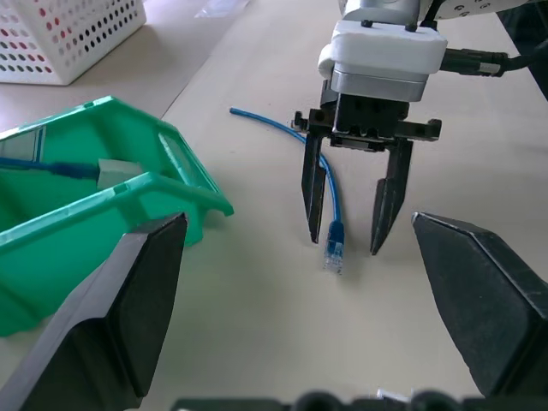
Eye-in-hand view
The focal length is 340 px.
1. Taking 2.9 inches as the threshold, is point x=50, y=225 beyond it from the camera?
Yes.
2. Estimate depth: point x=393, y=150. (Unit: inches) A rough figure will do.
~8 inches.
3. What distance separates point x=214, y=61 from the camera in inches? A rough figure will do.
~18 inches.
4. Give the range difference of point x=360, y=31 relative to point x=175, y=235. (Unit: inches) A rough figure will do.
~2 inches.
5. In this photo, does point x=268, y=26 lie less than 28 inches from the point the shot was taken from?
Yes.
